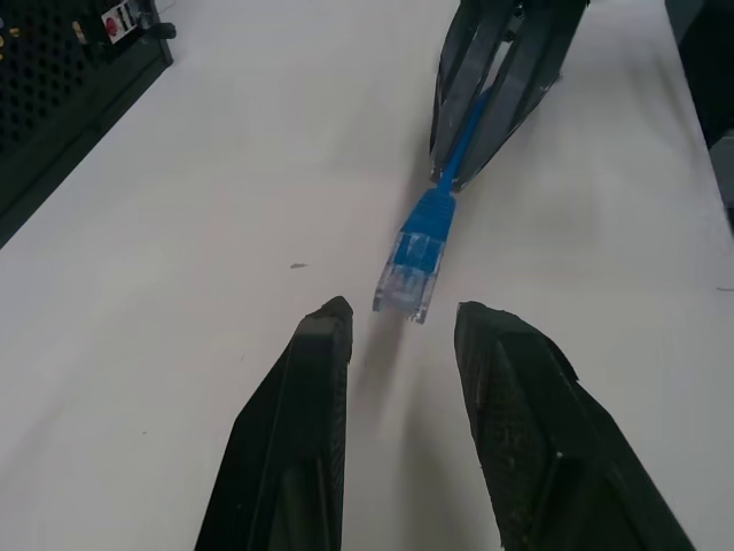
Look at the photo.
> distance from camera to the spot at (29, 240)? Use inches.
7.9 in
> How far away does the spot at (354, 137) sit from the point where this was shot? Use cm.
23.5 cm
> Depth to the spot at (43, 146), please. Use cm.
21.2 cm
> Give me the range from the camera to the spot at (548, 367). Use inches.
2.8 in
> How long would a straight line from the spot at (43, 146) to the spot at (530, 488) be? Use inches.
9.8 in
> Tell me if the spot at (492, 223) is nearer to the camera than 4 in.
no
